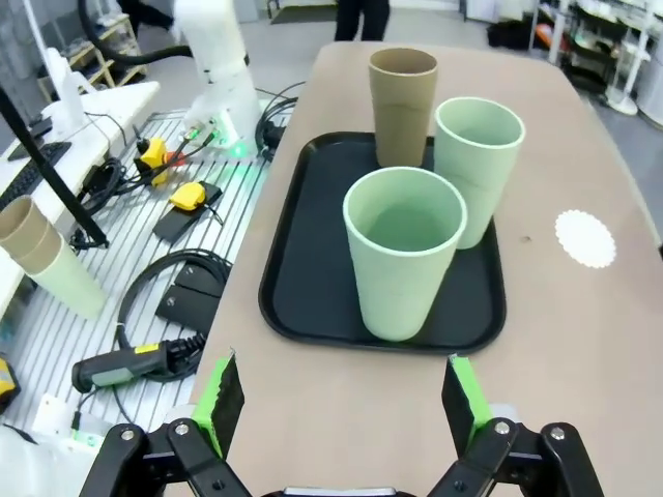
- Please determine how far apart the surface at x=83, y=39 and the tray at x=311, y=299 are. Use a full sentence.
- A straight line from the surface at x=83, y=39 to the tray at x=311, y=299 would be 3250 millimeters long.
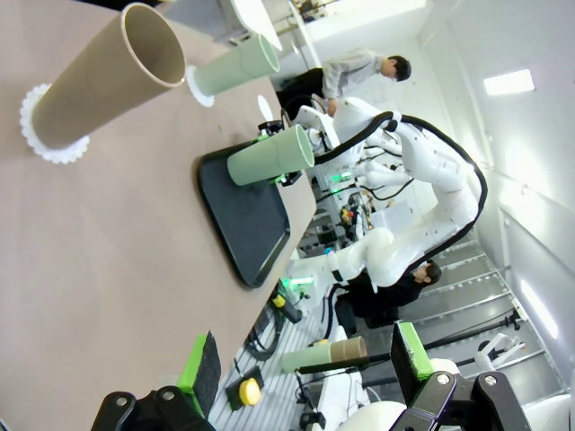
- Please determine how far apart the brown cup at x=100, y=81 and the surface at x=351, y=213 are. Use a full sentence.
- A straight line from the brown cup at x=100, y=81 to the surface at x=351, y=213 would be 2572 millimeters long.
